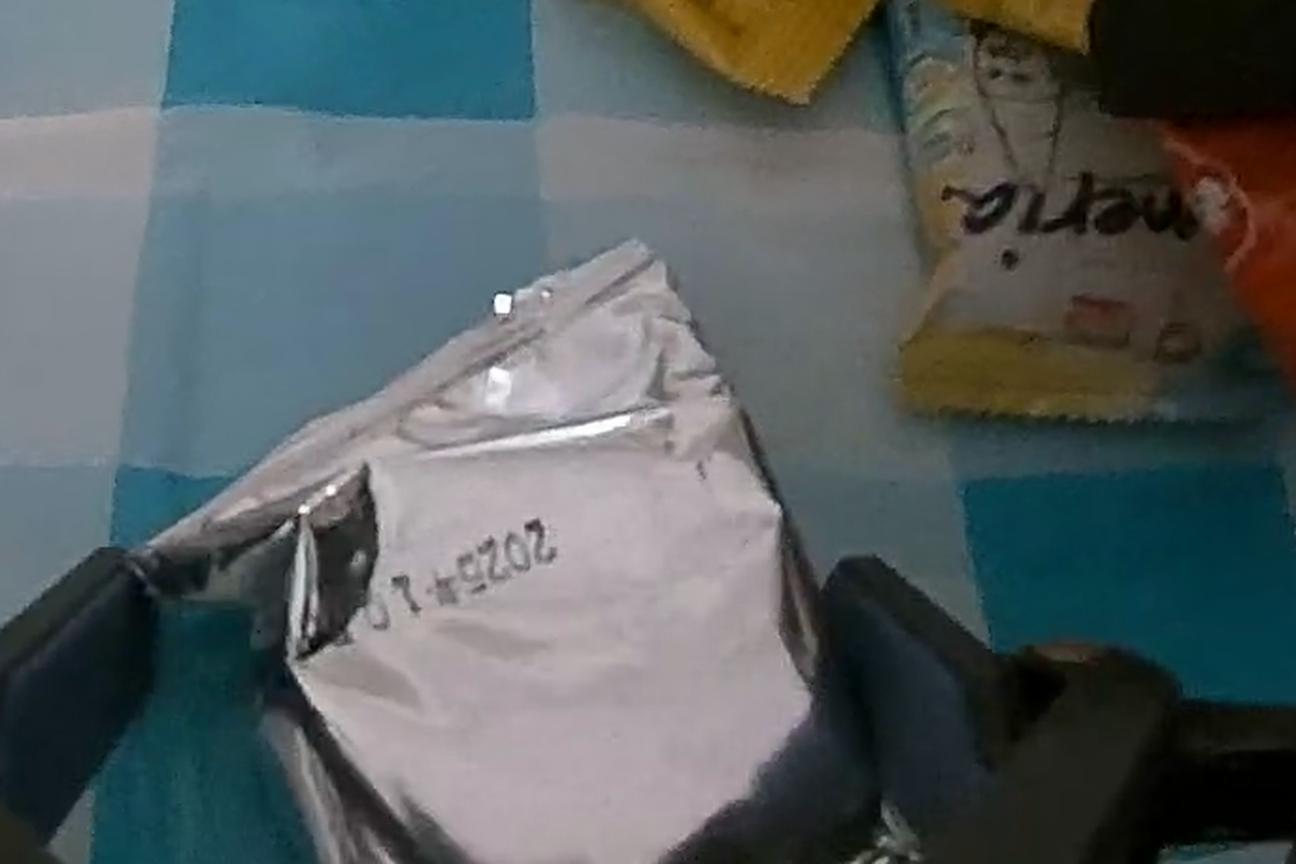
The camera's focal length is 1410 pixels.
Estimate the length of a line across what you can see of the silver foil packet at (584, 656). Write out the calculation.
Physical size ~ 5.3 cm
Edge pixels: (304, 815), (792, 539)
Size in the image = sqrt((792 - 304)**2 + (815 - 539)**2) = 561 px
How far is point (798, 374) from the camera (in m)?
0.183
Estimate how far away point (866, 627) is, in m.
0.123
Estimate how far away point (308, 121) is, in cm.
19.7
